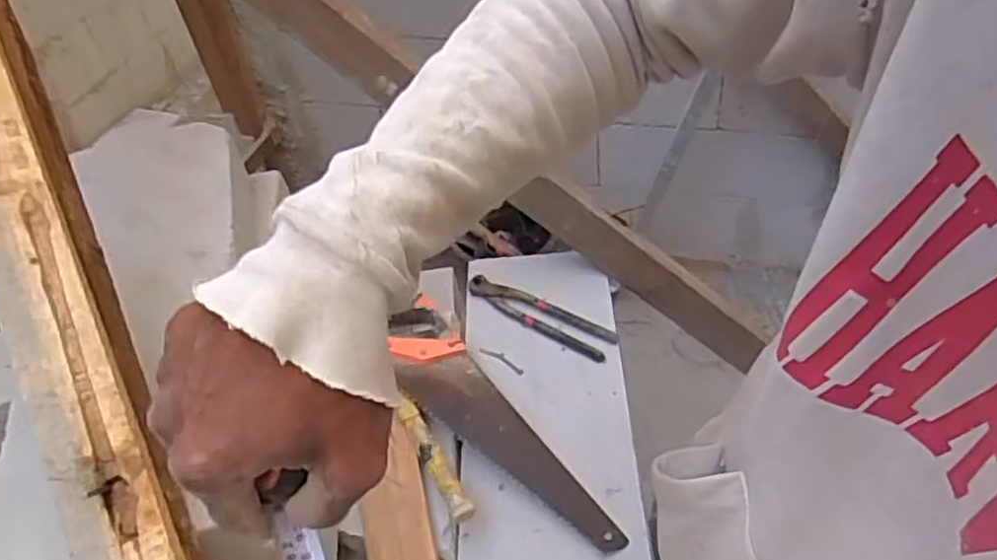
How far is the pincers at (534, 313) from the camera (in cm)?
95.0
